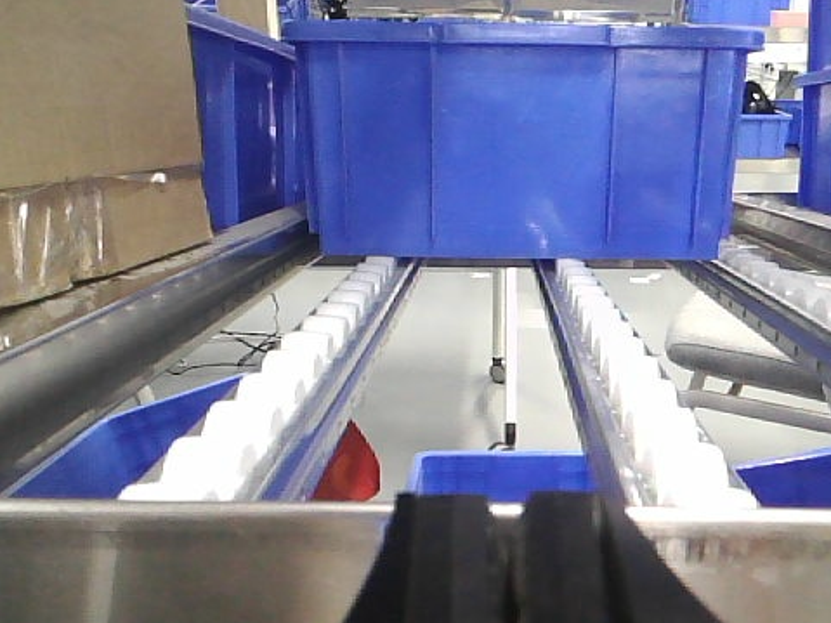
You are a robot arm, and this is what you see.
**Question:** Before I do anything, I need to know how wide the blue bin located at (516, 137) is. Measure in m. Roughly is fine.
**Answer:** 0.18 m

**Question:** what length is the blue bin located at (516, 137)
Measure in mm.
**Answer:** 335 mm

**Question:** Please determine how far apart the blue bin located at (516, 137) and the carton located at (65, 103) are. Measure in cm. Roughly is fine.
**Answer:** 32 cm

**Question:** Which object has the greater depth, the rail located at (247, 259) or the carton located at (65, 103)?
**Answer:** the rail

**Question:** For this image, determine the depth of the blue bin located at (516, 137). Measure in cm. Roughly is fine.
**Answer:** 65 cm

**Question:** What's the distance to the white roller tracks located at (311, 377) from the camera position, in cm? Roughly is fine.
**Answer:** 38 cm

